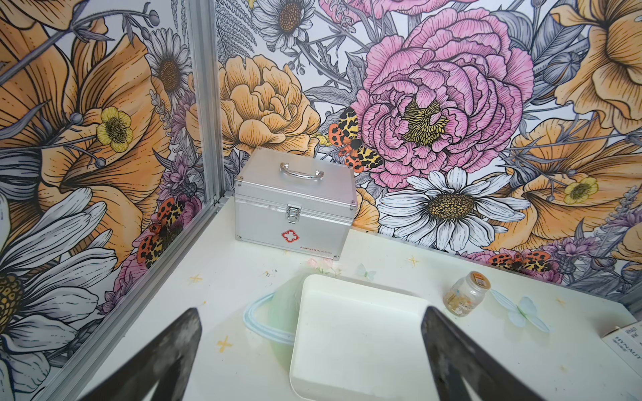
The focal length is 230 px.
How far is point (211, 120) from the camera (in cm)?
55.8
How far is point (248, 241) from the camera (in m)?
0.530
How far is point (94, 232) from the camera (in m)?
0.346
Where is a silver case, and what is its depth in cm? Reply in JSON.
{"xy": [271, 192], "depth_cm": 45.4}
